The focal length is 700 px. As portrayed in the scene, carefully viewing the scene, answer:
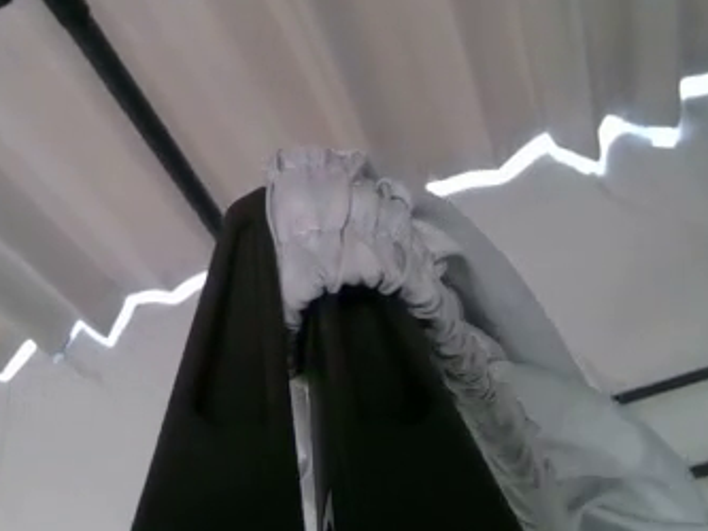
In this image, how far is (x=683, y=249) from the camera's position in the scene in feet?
4.668

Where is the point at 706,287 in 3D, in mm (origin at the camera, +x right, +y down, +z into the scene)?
(619, 36, 1369)

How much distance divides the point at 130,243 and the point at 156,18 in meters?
0.565

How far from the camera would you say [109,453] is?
4.921 ft

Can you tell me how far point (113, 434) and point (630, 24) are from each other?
1.364 m

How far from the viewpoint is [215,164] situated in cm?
143.3

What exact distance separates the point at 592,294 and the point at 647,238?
0.518 feet

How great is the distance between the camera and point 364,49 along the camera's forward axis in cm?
132.8

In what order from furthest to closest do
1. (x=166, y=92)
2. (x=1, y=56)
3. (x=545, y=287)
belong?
(x=545, y=287) > (x=166, y=92) > (x=1, y=56)

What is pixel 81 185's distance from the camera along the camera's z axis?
1373 mm

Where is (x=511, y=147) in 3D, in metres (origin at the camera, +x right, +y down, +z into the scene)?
(0.344, -0.269, 1.625)

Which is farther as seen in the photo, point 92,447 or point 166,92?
point 92,447

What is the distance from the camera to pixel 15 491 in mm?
1506

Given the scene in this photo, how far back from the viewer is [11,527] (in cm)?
145.9

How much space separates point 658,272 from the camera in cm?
141.0

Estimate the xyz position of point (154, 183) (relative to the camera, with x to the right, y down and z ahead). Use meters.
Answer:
(-0.419, -0.173, 1.398)

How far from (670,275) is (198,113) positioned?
3.078 ft

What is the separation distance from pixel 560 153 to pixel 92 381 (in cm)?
120.9

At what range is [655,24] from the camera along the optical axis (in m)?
1.372

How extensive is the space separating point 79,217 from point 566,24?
1.051 meters

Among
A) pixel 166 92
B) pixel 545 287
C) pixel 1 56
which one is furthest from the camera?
pixel 545 287

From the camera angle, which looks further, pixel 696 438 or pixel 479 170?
pixel 479 170

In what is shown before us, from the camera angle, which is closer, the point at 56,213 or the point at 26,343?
the point at 56,213
